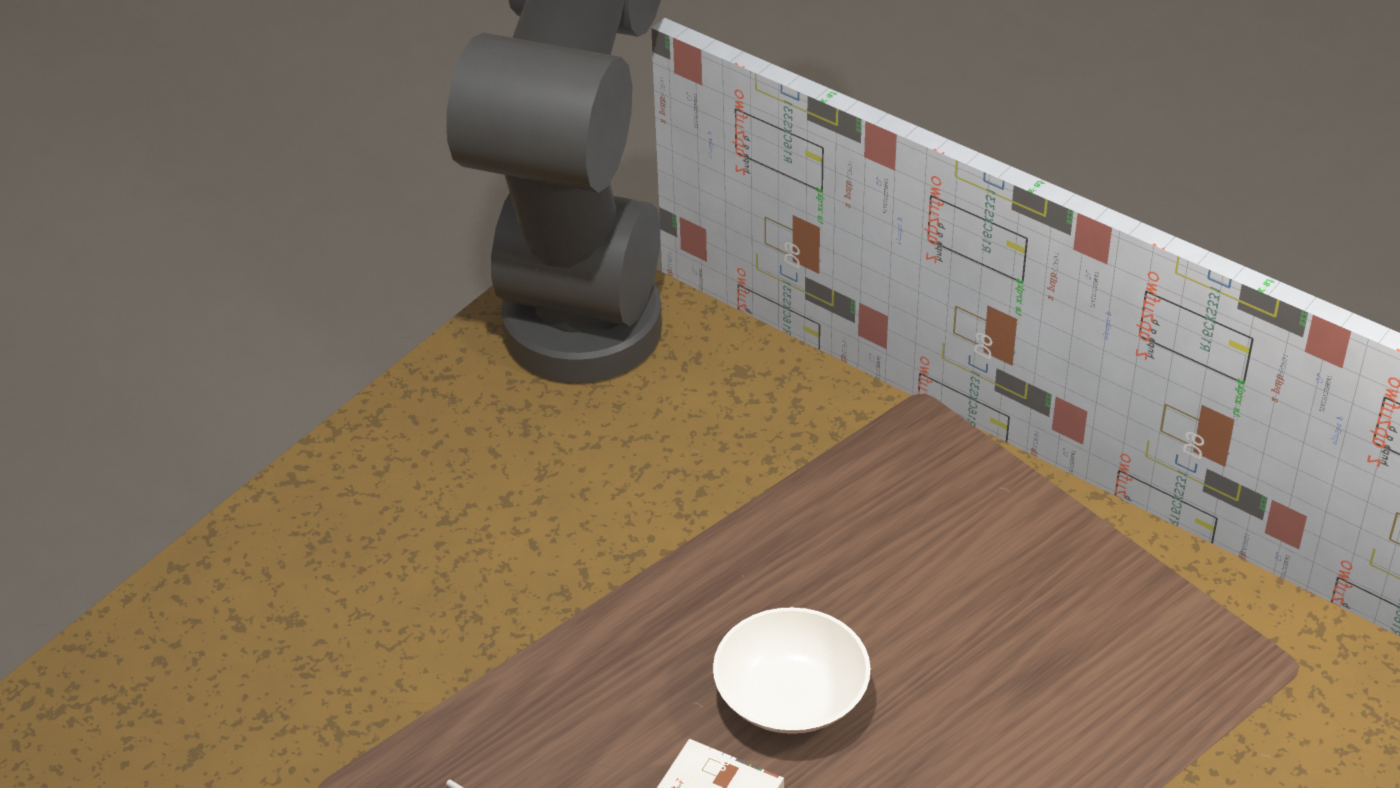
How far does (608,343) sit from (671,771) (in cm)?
44.7

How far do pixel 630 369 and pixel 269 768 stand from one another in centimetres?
48.6

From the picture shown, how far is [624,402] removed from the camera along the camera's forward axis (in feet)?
6.31

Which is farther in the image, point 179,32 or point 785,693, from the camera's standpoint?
point 179,32

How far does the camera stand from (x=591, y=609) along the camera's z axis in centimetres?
175.9

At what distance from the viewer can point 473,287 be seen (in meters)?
3.26

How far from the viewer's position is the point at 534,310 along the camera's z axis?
1959 millimetres

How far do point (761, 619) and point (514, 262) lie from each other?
388 mm

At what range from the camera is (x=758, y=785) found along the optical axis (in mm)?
1599

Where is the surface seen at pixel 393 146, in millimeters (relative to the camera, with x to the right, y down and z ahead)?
(-473, -382, 3506)

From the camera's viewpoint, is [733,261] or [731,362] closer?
[731,362]

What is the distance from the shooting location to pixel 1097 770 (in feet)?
5.38

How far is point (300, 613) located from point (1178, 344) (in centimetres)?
75.5

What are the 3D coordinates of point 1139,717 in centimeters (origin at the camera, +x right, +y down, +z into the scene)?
(32.4, 23.8, 167.2)

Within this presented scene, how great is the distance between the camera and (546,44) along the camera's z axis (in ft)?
5.77

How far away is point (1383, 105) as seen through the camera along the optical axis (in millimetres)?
3524

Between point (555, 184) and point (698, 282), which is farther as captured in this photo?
point (698, 282)

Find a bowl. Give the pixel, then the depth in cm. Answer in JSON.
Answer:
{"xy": [791, 669], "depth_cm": 170.6}
